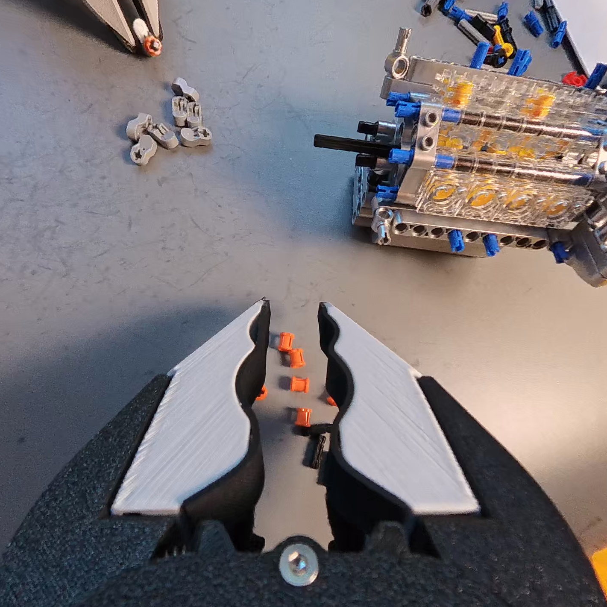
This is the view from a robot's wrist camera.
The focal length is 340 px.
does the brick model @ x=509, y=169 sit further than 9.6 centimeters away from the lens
yes
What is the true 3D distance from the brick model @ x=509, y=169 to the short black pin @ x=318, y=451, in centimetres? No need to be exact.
14
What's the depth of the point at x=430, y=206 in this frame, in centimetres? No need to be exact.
14
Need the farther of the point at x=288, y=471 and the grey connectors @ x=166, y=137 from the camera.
grey connectors @ x=166, y=137
